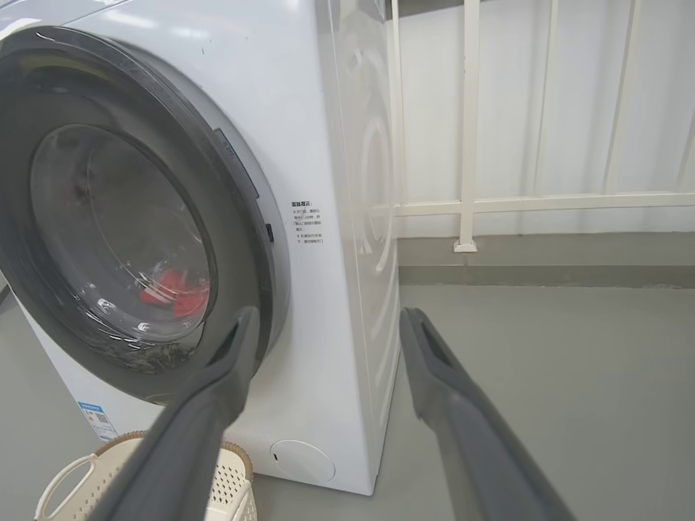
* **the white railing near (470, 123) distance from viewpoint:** 97.6 cm.
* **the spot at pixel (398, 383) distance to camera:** 76.7 cm.
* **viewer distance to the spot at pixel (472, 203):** 107.4 cm.
